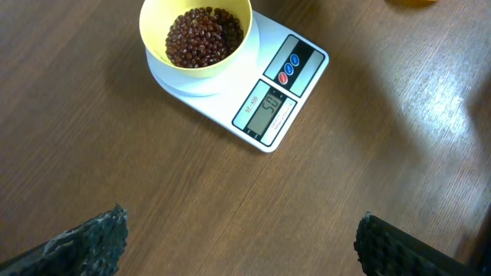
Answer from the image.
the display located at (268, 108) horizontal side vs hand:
right
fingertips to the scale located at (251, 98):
0.226 m
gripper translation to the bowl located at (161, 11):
left: 0.097 m; up: 0.079 m; forward: 0.248 m
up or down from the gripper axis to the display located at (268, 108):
down
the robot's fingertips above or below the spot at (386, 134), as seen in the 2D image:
below
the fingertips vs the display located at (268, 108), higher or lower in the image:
lower
